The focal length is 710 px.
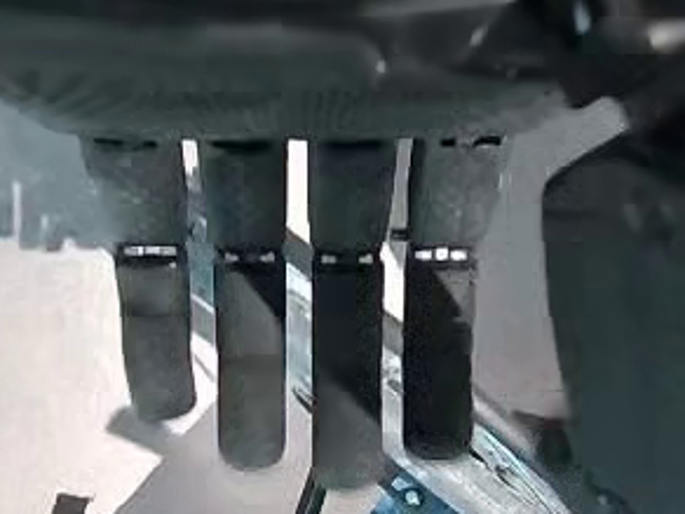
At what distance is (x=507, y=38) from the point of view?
6.3cm

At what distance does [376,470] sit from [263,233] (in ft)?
0.161

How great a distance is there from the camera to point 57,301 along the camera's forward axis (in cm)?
70.7

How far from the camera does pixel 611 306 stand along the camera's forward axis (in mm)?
71

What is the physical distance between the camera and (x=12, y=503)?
27.50 inches

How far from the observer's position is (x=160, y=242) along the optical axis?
0.130 meters

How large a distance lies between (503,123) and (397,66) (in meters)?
0.020

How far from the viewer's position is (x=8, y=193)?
2.219 feet

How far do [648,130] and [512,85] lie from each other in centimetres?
1.4

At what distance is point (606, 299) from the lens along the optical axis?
0.234ft

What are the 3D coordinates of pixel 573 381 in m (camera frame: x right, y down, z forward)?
(0.027, 0.014, 0.082)

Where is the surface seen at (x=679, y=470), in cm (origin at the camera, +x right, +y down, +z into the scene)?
(3.5, 2.2, 7.3)

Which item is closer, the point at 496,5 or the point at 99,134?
the point at 496,5

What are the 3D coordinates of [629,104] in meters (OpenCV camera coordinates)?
(0.024, -0.012, 0.065)

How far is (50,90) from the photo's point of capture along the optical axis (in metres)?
0.073

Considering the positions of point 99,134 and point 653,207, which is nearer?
point 653,207

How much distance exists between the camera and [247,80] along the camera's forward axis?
0.070 meters

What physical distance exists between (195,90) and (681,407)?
0.185 feet

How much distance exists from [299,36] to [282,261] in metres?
0.076
